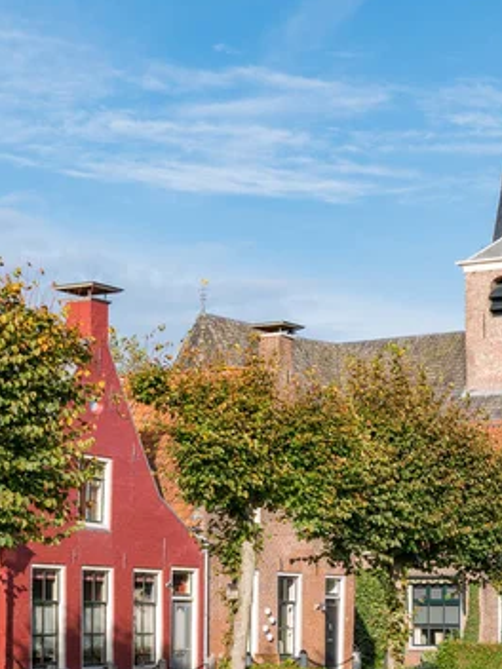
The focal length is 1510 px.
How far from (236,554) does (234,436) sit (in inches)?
105

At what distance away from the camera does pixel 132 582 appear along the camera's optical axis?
32366 millimetres

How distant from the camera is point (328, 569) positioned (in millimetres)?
42360

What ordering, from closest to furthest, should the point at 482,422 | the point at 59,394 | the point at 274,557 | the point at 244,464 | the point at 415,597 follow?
the point at 59,394, the point at 244,464, the point at 482,422, the point at 274,557, the point at 415,597

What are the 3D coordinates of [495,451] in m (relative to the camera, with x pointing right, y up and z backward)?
(5.36, -2.57, -32.97)

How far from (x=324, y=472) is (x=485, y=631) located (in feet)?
68.3

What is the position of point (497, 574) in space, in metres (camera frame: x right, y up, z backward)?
(5.49, -5.37, -33.47)

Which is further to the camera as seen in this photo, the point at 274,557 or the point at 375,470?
the point at 274,557

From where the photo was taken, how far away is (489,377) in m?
56.8

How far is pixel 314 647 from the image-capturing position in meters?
41.2

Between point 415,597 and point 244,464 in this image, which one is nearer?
point 244,464

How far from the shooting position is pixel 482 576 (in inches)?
1429

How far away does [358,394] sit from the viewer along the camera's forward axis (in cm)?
3115

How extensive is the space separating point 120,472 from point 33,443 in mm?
11914

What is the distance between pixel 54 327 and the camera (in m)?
21.3

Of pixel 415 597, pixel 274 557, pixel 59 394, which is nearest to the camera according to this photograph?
pixel 59 394

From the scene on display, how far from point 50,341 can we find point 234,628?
824 centimetres

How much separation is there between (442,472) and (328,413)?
2.95 m

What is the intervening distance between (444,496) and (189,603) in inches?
289

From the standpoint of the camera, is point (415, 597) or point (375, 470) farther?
point (415, 597)

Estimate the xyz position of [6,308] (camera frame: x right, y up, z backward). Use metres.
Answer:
(-3.37, 0.35, -21.11)

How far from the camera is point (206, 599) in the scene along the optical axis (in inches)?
1394

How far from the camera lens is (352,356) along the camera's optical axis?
33.1 meters
